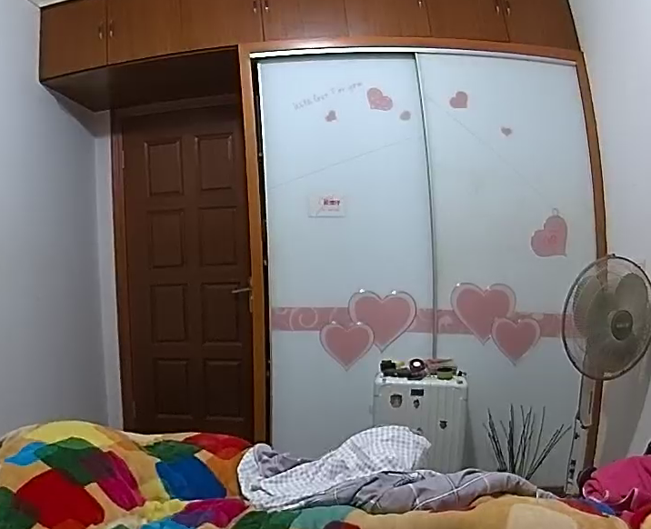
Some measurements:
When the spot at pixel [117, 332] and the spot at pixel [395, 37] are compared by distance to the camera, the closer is the spot at pixel [395, 37].
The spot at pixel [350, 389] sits 2.3 m from the camera.
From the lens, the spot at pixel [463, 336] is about 2.3 m away.
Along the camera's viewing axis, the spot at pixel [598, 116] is 2.3 m out.
